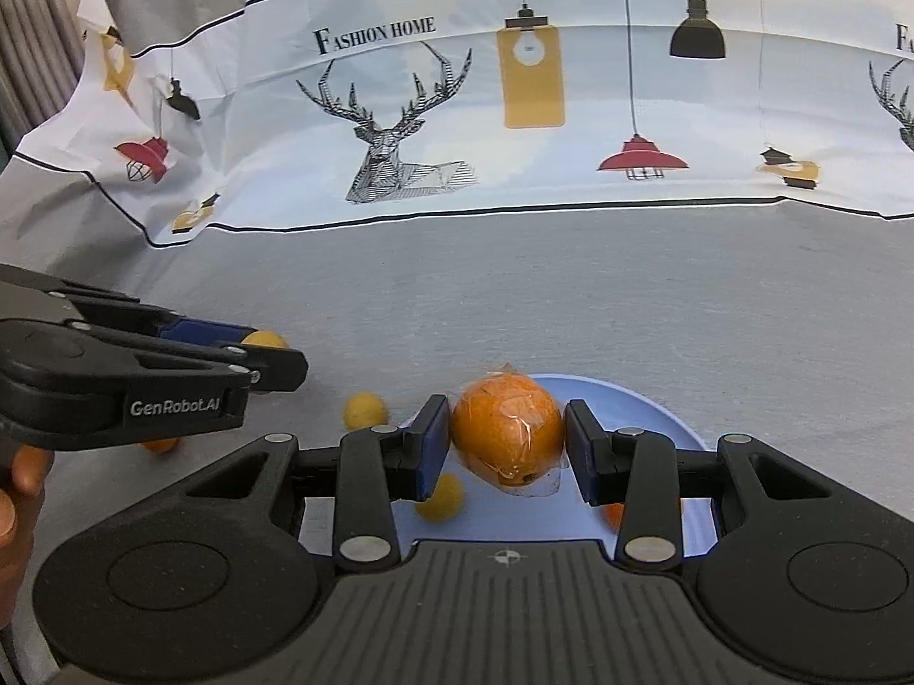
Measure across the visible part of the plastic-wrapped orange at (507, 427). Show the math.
Actual span ≈ 3.6 cm
Opposite edges: (502, 492), (512, 370)
Span in the image = √((512 − 502)² + (492 − 370)²) = 122 px
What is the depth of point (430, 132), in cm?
46.7
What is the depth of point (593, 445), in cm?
10.3
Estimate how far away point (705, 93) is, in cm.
42.2
